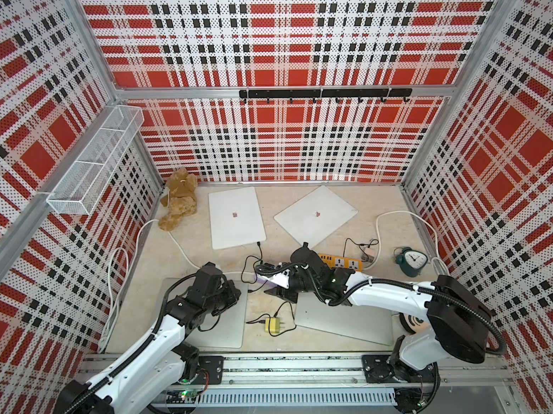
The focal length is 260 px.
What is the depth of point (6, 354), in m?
0.555
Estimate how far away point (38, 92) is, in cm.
63.0
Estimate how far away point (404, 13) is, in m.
0.752
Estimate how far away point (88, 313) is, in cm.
79.9
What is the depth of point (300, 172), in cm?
126.6
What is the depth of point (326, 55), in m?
0.834
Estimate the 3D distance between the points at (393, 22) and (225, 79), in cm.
54.4
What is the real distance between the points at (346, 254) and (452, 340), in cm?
55.6
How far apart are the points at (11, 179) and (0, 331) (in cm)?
32.3
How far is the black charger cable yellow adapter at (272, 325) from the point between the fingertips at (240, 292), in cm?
14.2
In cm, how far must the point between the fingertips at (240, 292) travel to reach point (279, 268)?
17.5
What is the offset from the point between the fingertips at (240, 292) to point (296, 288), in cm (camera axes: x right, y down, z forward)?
16.9, -5.7, -14.0
